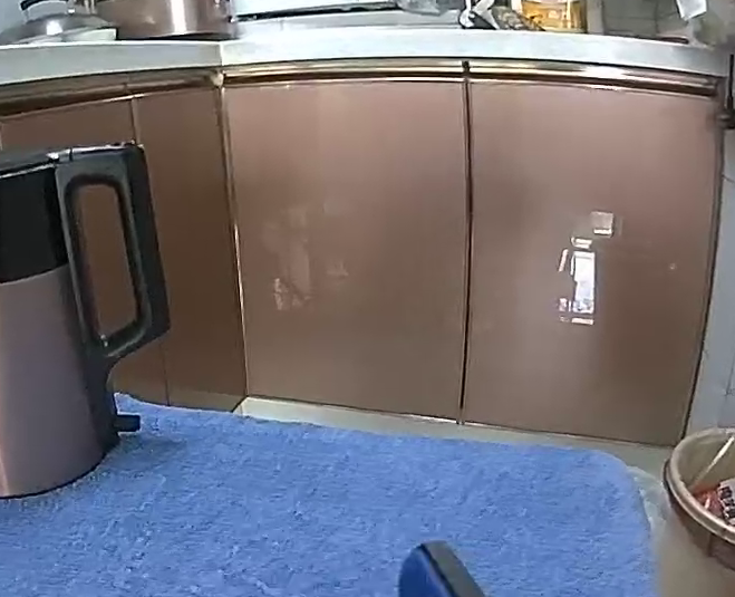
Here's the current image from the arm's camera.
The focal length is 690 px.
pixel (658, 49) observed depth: 101.9 cm.
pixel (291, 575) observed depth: 38.0 cm.
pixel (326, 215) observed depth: 126.4 cm.
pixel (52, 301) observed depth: 43.9 cm.
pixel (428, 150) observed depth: 118.1 cm.
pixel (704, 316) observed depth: 115.1 cm.
